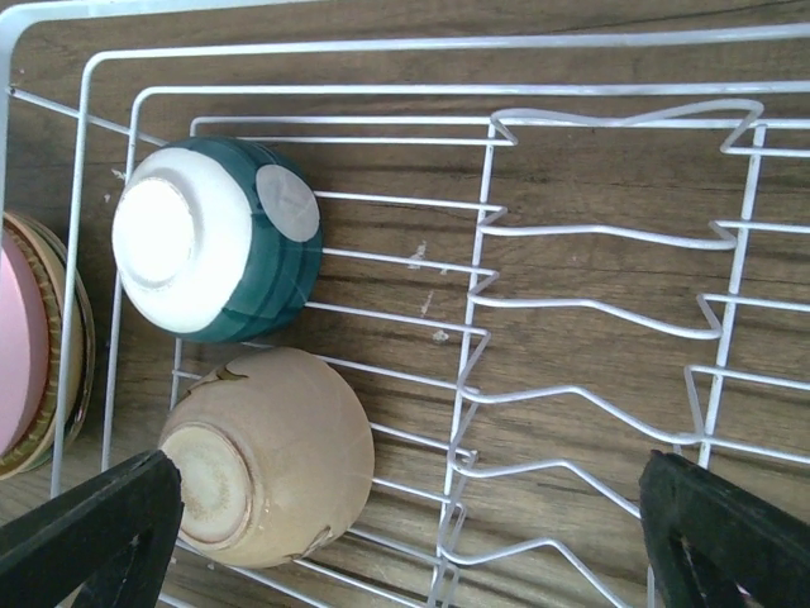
Prompt: To get the dish rack at (743, 123) out of the picture by the longest sideways route, do I slide it right or left?
Response: left

Prompt: To fix the centring error on the dish rack at (743, 123), should the camera be rotated right or left?
Response: right

